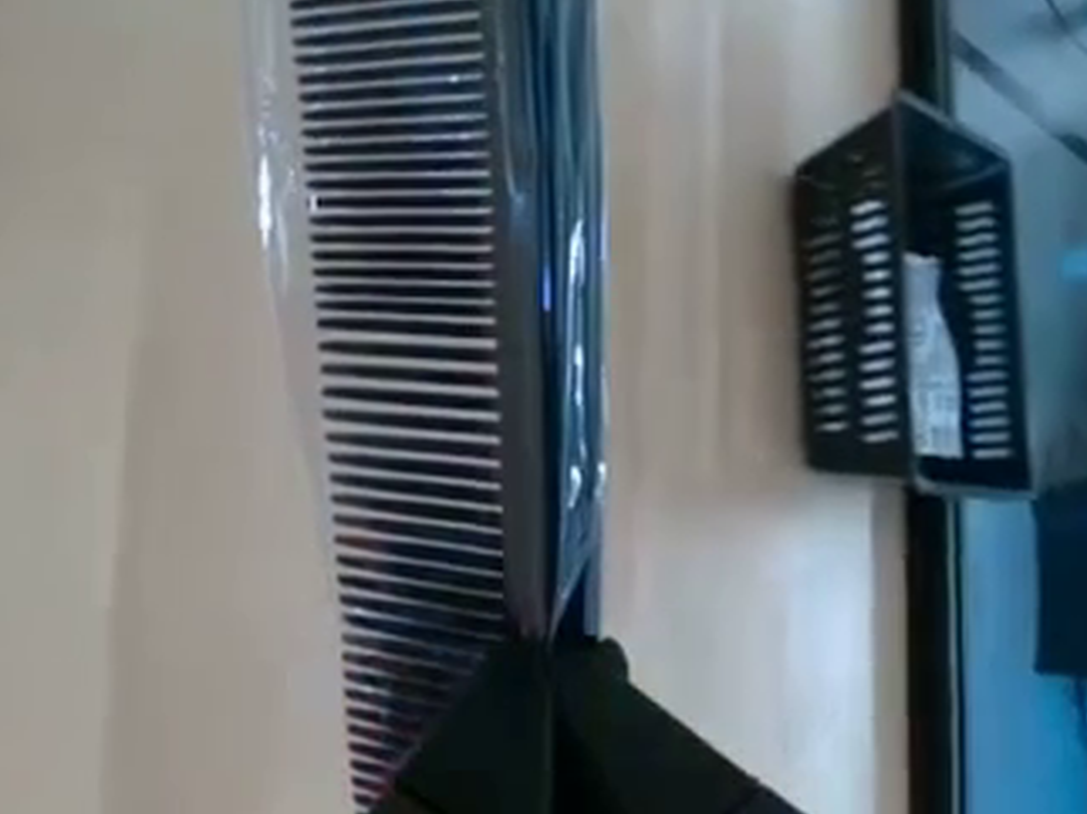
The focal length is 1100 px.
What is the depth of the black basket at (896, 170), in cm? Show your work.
True size ≈ 14.9 cm
Opposite edges: (898, 99), (919, 484)
Size in pixels = √((919 − 898)² + (484 − 99)²) = 386 px
Depth = focal length × true size ÷ size in pixels = 1100 × 14.9 ÷ 386 = 42.5 cm
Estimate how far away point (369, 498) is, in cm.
11.4
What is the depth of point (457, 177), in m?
0.107
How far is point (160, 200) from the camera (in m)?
0.268
